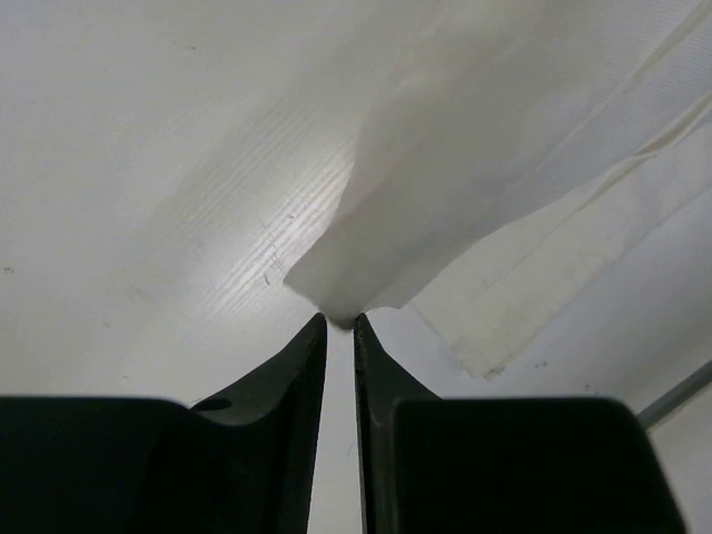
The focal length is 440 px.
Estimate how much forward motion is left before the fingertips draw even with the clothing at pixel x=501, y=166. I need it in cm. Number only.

14.8

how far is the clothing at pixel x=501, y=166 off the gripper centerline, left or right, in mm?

98 to the right

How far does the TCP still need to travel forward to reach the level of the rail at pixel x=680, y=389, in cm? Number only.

5.6

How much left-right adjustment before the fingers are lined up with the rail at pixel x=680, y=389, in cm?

24.6 to the right

